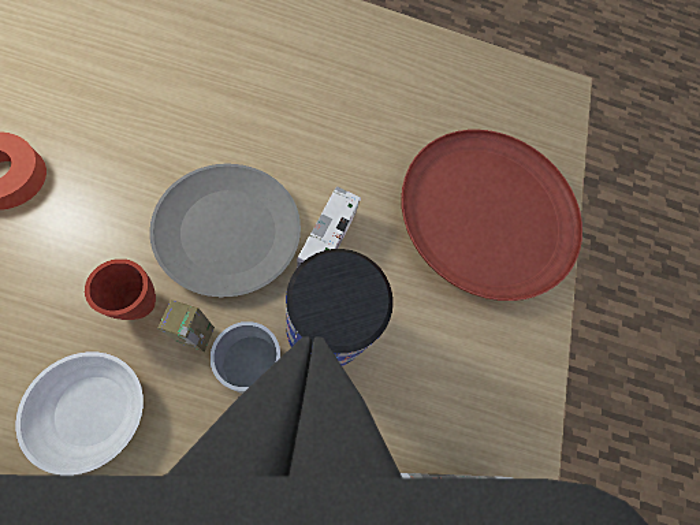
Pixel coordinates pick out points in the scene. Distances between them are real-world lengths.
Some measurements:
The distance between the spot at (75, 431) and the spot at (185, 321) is 5.2 in.
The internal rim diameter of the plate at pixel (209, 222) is 5.1 in.
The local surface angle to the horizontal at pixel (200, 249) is 0°.
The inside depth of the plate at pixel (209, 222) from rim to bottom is 0.4 in.
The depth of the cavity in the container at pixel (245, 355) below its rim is 2.0 in.
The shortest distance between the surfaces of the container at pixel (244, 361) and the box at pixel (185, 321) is 0.6 in.
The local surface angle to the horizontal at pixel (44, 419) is 37°.
